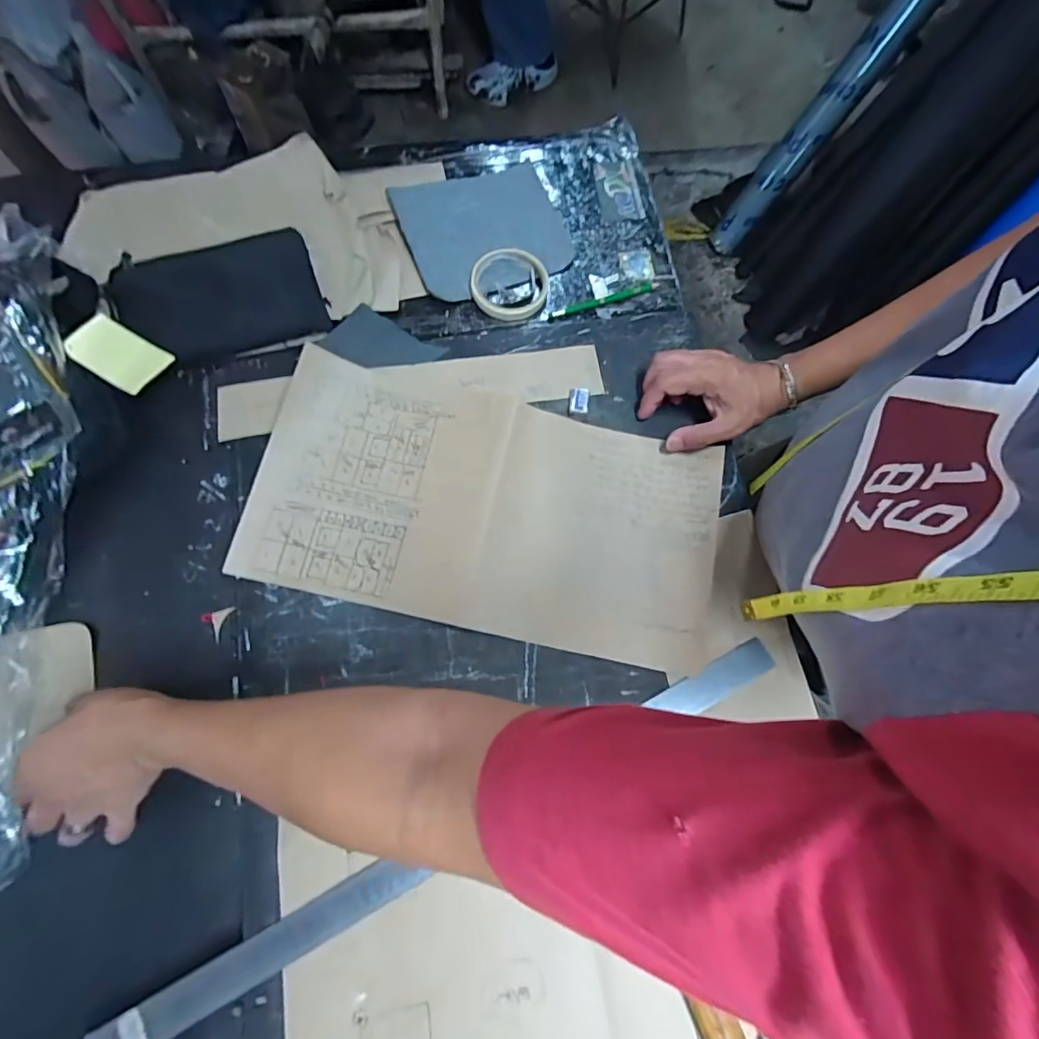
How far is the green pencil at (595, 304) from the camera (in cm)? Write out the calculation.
Edge pixels: (547, 319), (656, 284)
True span across the view ≈ 13.3 cm
Apparent span = √((656 - 547)² + (319 - 284)²) = 114 px
Focal length ≈ 490 px
Distance = focal length × true span / apparent span = 490 × 13.3 / 114 = 57.2 cm
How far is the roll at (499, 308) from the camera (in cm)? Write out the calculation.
Edge pixels: (469, 285), (549, 285)
True span across the view ≈ 9.1 cm
Apparent span = 549 - 469 = 80 px
Distance = focal length × true span / apparent span = 490 × 9.1 / 80 = 55.7 cm
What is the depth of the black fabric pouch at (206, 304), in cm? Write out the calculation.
Edge pixels: (119, 321), (316, 279)
True span across the view ≈ 21.5 cm
Apparent span = √((316 - 119)² + (321 - 279)²) = 201 px
Distance = focal length × true span / apparent span = 490 × 21.5 / 201 = 52.4 cm
